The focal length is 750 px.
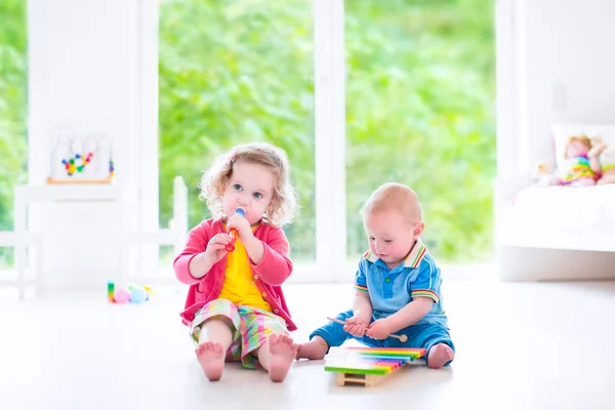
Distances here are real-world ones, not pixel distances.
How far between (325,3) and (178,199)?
1.34 meters

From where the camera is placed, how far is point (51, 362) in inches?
64.1

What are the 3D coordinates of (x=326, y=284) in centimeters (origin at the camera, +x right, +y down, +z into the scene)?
(9, 39, 366)

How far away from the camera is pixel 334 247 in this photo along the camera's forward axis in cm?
386

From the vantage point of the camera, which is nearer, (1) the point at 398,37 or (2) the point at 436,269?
(2) the point at 436,269

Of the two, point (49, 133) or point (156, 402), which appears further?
point (49, 133)

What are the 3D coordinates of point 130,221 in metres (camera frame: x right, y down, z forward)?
(-0.87, 0.08, 3.65)

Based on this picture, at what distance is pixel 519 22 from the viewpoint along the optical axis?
12.6 ft

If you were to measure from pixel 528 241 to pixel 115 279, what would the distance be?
179 centimetres

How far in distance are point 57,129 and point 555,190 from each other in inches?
91.3

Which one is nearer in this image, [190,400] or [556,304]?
[190,400]

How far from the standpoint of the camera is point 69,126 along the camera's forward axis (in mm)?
3633

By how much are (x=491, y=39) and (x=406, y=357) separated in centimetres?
292

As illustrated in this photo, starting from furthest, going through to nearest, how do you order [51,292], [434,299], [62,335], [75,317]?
[51,292] → [75,317] → [62,335] → [434,299]

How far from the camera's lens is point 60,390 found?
1.35 m

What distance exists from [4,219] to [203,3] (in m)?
1.51

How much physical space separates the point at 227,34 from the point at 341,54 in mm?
608

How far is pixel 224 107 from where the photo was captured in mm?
3879

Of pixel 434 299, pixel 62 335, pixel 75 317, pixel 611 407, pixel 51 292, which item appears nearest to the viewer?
pixel 611 407

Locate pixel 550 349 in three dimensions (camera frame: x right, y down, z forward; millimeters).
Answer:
(565, 334, 1733)

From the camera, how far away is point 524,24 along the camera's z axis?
12.4ft

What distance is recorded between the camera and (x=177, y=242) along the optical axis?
3.32 m

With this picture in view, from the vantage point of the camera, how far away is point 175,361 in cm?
161
